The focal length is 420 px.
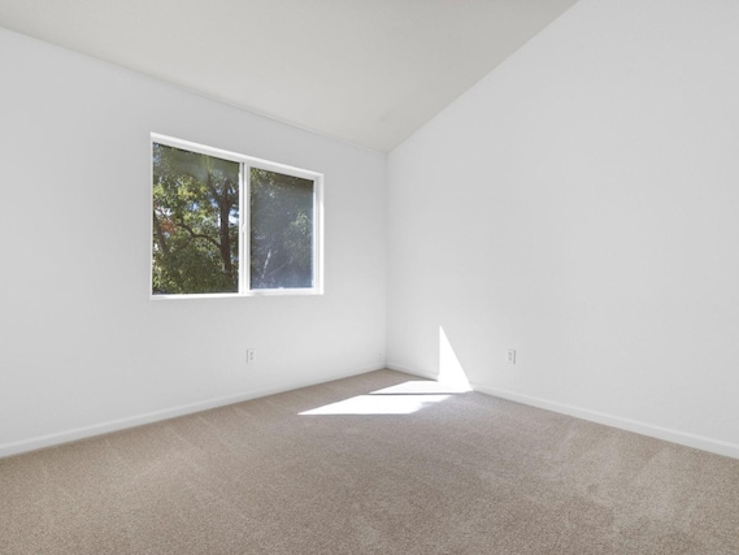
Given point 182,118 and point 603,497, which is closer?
point 603,497

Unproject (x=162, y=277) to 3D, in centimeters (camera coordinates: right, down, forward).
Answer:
(-161, 0, 323)

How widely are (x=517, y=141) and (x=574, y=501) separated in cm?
286

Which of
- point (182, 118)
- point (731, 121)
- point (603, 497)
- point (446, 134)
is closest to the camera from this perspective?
point (603, 497)

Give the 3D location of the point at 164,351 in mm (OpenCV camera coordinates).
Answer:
(-1552, 559, 3146)

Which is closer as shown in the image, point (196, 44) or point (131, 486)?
point (131, 486)

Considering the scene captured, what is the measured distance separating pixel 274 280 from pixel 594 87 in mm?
3140

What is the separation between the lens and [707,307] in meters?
2.68

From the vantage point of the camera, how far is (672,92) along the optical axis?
2.82m

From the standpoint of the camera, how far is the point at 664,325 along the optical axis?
2.86m

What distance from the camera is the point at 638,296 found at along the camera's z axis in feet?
9.78

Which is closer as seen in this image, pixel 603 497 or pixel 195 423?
pixel 603 497

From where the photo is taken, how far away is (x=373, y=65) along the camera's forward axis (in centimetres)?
347

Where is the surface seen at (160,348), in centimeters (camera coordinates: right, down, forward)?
(-157, 54, 312)

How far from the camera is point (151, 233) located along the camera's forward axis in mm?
3076

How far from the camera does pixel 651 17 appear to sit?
2910 millimetres

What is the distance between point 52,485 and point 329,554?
158 centimetres

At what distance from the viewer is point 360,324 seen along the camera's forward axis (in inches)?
183

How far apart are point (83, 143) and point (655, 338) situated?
13.5 feet

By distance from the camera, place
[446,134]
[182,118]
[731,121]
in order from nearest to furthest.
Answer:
1. [731,121]
2. [182,118]
3. [446,134]

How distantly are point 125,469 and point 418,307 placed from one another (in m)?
3.04

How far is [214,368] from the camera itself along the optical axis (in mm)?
3447

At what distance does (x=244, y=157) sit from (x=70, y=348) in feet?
6.57
